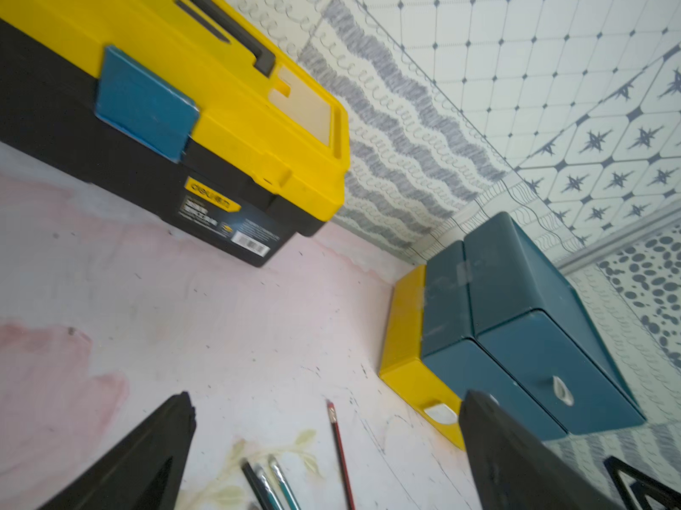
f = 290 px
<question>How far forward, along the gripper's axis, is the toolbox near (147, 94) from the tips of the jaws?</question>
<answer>0.17 m</answer>
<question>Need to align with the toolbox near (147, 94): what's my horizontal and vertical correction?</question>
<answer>0.13 m left; 0.09 m up</answer>
